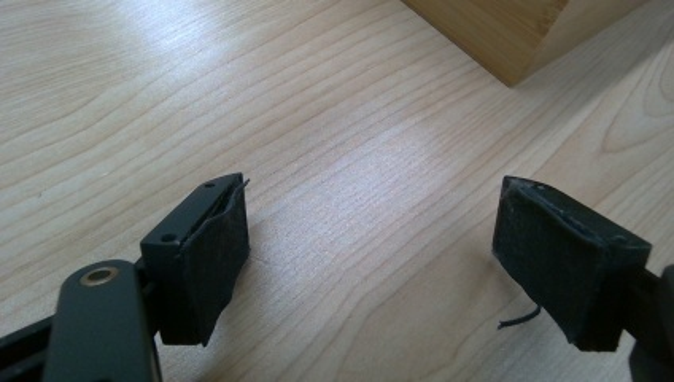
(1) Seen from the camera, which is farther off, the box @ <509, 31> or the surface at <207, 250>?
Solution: The box @ <509, 31>.
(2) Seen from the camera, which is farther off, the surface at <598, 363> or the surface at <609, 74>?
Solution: The surface at <609, 74>.
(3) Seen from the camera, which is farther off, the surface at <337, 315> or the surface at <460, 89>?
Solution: The surface at <460, 89>.
